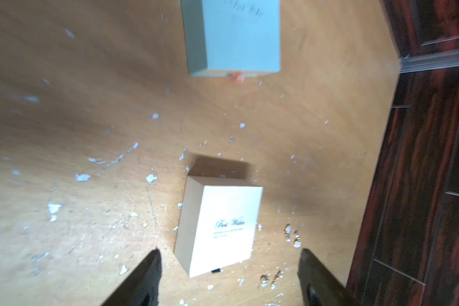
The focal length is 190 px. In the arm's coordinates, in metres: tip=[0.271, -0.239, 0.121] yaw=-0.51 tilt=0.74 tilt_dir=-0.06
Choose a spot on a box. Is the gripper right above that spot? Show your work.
Box: pixel (220, 209)
Going straight down, the gripper lands at: (149, 191)
Offset right in the picture ≈ 0.055 m
Offset up in the picture ≈ -0.021 m
Picture right, in the arm's axes = (cos(yaw), sin(yaw)) = (cos(-0.51), sin(-0.51)) = (0.873, -0.488)
Picture up, in the arm's axes = (-sin(yaw), cos(yaw)) = (0.488, 0.873)
Move = offset right × picture right + offset up × picture up = 0.055 × (0.873, -0.488) + (-0.021) × (0.488, 0.873) = (0.038, -0.045) m
New position = tip + move = (0.271, -0.239) + (0.038, -0.045) = (0.309, -0.284) m
Distance to move = √(0.038² + (-0.045)²) = 0.059 m
Lined up (within 0.02 m)? 0.059 ≥ 0.02, so no
